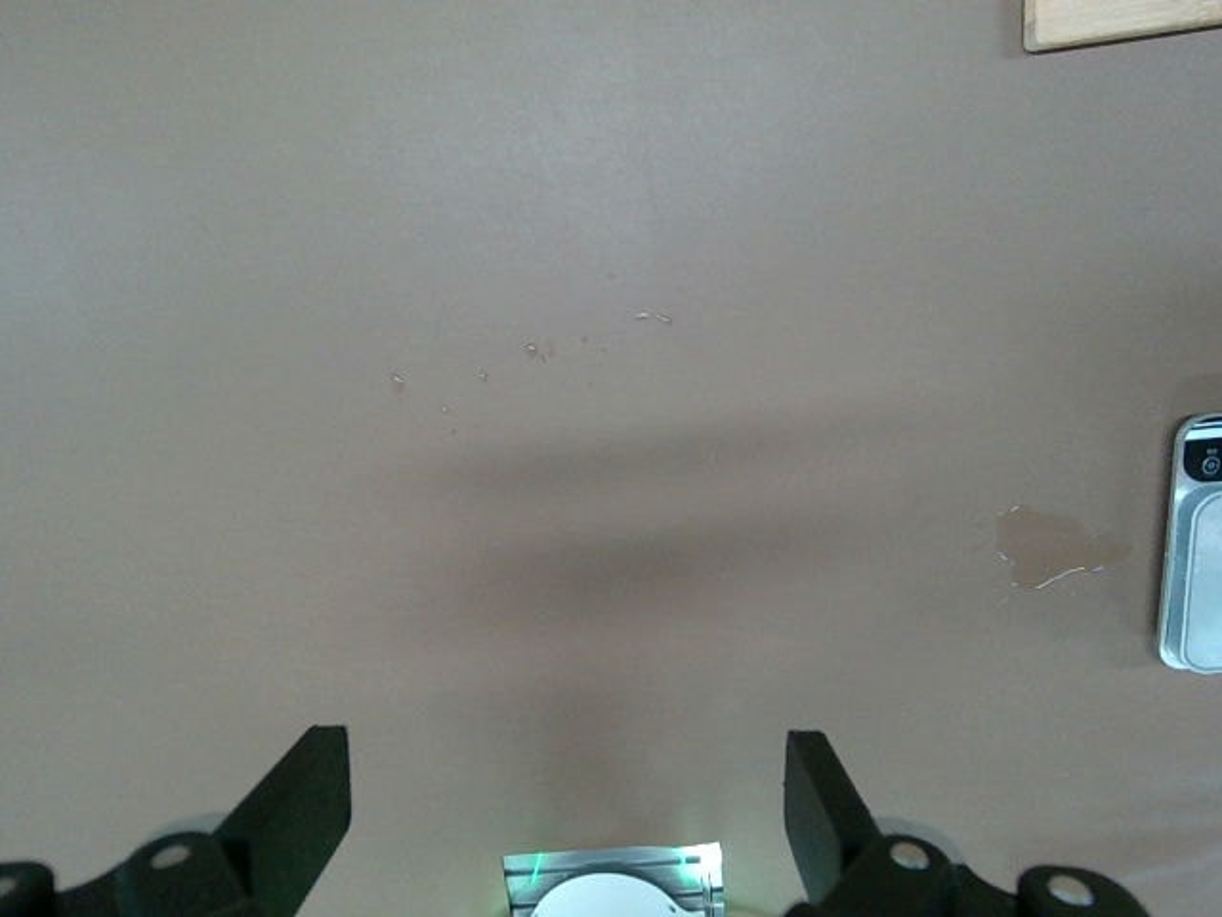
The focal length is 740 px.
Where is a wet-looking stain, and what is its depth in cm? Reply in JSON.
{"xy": [1045, 545], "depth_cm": 56.9}
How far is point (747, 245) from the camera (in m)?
0.516
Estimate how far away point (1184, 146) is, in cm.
49.3
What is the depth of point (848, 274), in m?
0.519
